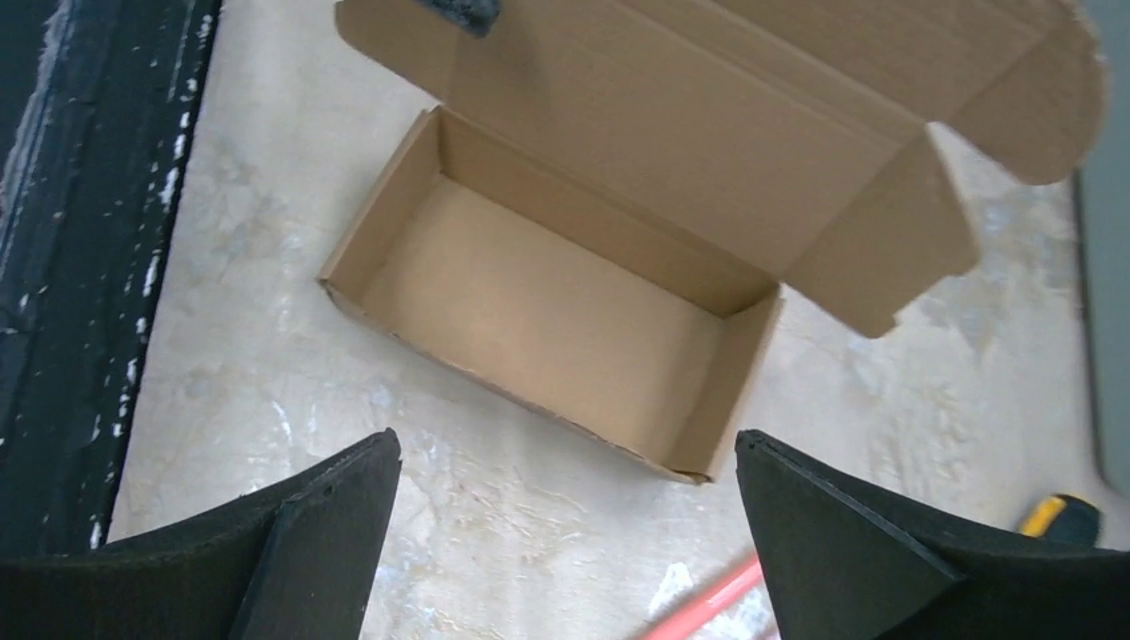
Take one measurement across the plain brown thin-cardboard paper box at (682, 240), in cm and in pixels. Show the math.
Actual span: about 23.8 cm
Edges: (341, 240), (973, 240)
Span in pixels = 973 - 341 = 632 px
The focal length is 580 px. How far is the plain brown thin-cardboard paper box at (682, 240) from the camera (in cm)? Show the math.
Distance = focal length * actual span / span in pixels = 580 * 23.8 / 632 = 21.8 cm
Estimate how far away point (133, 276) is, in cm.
26.4
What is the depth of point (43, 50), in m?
0.278
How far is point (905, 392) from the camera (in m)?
0.317
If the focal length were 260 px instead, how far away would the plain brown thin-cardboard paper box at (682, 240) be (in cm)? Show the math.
Distance = focal length * actual span / span in pixels = 260 * 23.8 / 632 = 9.8 cm
